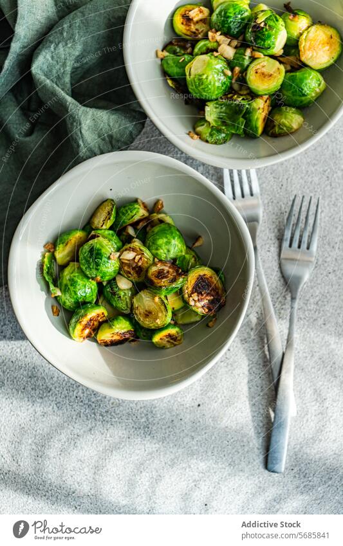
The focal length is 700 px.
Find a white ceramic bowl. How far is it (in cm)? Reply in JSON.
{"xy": [190, 219], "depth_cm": 49.1}
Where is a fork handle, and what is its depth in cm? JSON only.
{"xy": [282, 403], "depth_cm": 52.7}
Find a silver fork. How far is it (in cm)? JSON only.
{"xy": [294, 280], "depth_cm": 52.7}
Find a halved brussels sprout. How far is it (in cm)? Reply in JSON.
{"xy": [204, 291], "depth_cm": 46.4}
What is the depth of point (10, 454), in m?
0.528
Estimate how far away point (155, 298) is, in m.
0.460
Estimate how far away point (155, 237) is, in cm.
46.9
